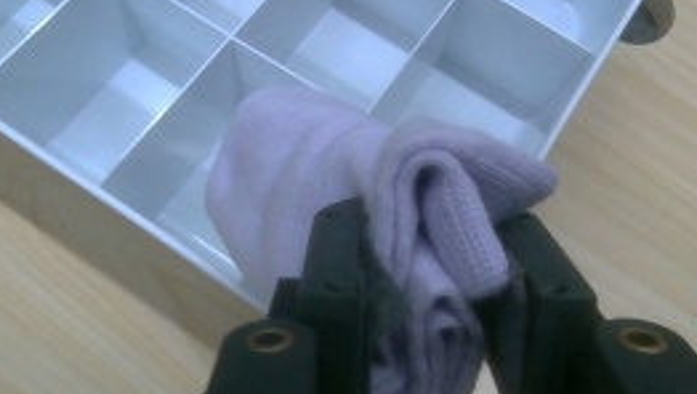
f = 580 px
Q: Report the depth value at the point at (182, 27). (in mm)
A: Looks like 246mm.
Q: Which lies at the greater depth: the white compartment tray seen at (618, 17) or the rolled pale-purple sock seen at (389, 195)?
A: The white compartment tray is deeper.
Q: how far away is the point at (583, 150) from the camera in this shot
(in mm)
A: It's 280mm away.
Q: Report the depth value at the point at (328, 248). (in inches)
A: 3.3in, roughly.
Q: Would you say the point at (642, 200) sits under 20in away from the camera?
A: Yes.
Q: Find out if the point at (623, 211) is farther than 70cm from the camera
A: No.
